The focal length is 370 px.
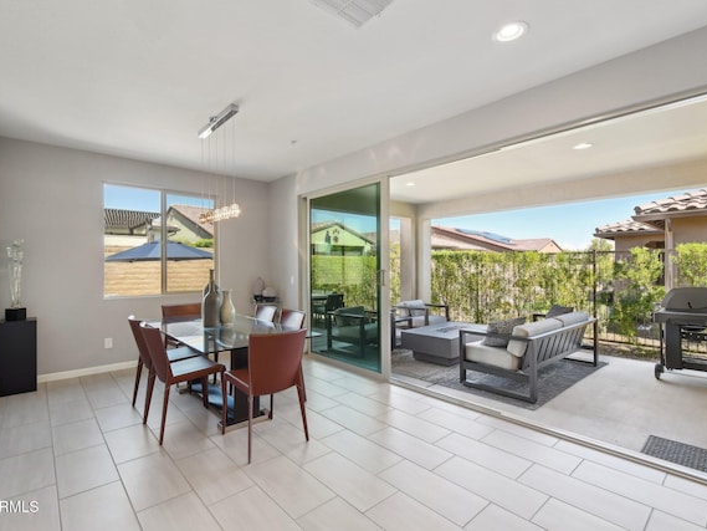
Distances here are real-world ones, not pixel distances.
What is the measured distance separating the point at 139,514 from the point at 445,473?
174cm

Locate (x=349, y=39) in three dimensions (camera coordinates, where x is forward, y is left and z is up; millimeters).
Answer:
(2297, 25, 1410)

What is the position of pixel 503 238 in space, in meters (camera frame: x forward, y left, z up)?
(11.97, -4.83, 0.88)

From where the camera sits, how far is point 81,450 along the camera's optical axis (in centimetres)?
256

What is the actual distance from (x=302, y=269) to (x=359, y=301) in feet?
3.96

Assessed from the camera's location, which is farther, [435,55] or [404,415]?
[404,415]

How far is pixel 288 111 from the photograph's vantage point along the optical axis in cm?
337

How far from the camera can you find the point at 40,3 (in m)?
1.95

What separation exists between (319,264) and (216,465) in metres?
3.11

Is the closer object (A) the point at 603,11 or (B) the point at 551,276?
(A) the point at 603,11

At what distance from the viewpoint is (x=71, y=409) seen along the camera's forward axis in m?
3.29

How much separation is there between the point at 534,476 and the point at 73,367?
4.84m

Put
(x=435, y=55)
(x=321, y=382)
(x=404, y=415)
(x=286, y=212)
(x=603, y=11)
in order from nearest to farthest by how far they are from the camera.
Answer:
(x=603, y=11), (x=435, y=55), (x=404, y=415), (x=321, y=382), (x=286, y=212)

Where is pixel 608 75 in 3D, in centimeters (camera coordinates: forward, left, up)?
(256, -175, 130)

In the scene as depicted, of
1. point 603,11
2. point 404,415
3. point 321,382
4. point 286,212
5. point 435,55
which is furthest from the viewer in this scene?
point 286,212

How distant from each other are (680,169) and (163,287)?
7135 millimetres

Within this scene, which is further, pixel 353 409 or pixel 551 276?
pixel 551 276

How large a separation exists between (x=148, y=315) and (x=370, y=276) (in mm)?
3029

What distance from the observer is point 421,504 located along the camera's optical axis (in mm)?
2012

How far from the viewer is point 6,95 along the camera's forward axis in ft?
9.74

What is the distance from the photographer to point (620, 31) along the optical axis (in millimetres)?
2242

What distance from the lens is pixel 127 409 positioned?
3.30 metres

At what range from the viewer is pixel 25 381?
369 centimetres
